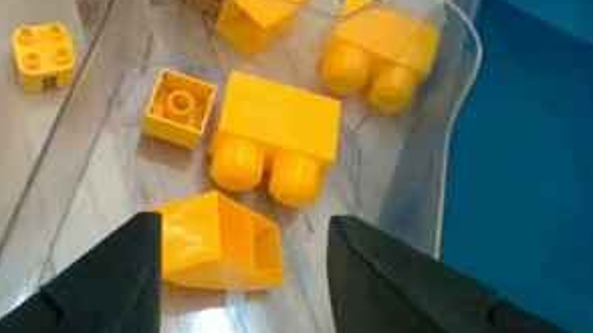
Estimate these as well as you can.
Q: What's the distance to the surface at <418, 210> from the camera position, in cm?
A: Depth: 35.1cm.
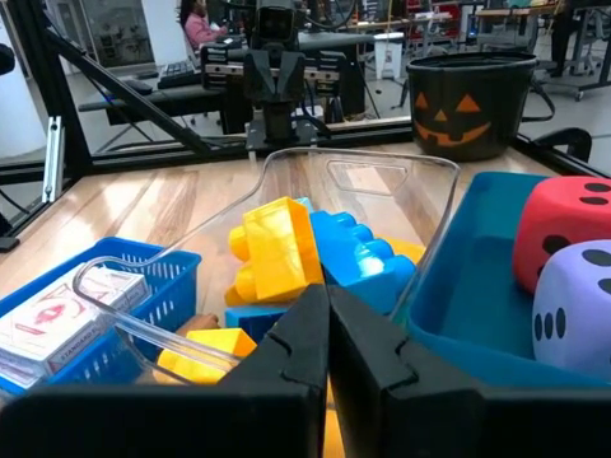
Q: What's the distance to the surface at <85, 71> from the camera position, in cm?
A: Depth: 66.2cm.
